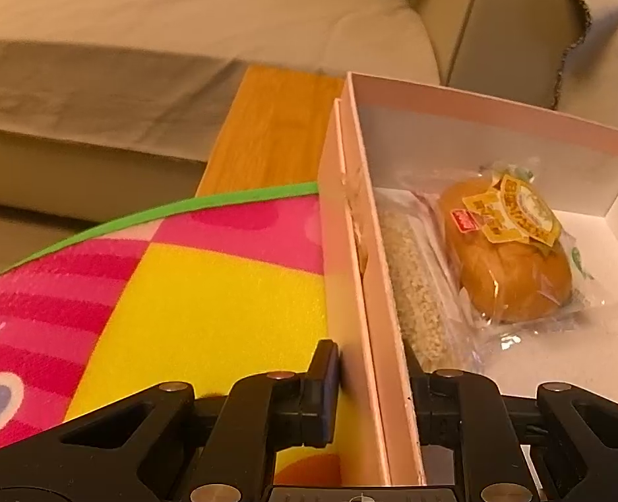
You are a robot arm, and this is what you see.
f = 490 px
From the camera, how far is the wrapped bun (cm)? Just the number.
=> 19.8
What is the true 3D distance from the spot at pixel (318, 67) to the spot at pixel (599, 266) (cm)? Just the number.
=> 47.8
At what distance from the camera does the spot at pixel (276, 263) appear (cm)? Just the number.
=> 21.7
